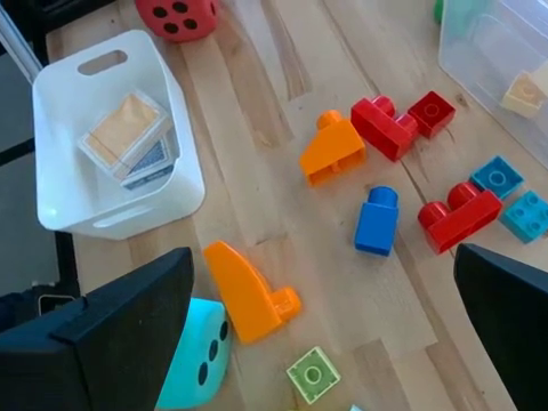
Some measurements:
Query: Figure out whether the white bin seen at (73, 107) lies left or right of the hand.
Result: That's left.
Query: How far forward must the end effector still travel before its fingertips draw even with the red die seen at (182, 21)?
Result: 384 mm or so.
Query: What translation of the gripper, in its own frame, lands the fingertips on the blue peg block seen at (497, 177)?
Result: It's 165 mm to the right, 37 mm down and 219 mm forward in the gripper's frame.
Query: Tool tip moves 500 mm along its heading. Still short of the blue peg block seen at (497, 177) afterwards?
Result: no
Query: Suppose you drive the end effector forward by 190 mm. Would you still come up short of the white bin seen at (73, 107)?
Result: yes
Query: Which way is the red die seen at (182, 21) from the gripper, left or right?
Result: left
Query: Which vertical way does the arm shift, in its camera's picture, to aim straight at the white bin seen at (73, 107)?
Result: It's up.
